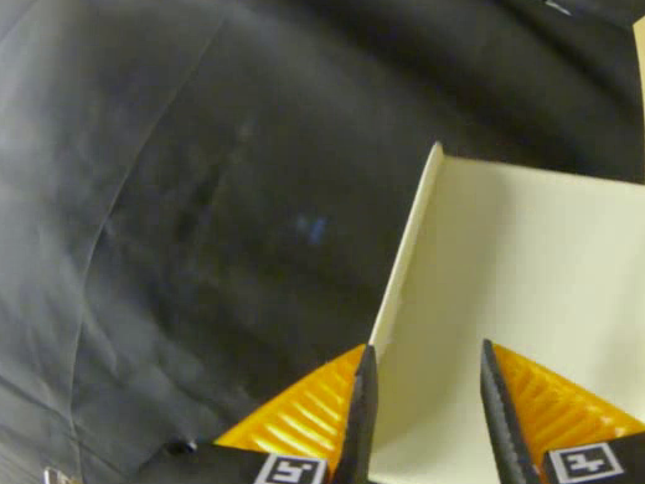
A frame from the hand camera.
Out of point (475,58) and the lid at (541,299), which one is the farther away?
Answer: point (475,58)
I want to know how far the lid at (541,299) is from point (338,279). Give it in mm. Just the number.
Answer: 313
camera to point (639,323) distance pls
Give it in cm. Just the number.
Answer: 15.1
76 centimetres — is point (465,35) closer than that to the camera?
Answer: Yes
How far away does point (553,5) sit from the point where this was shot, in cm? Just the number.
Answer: 49.5
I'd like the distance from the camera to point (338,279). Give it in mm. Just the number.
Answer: 471
